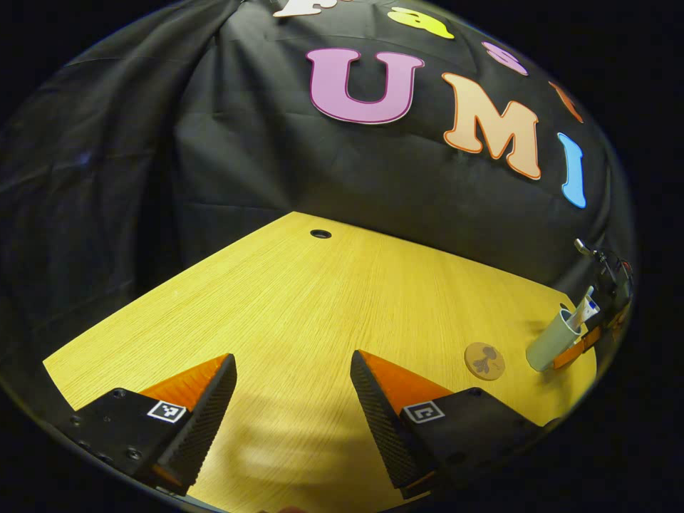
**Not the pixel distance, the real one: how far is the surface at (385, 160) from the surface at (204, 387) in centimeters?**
61.1 cm.

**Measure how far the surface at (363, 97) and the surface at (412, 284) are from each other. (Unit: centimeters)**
52.4 cm.

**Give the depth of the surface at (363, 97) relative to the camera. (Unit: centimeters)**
44.9 cm.

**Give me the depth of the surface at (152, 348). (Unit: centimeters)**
16.9 cm.

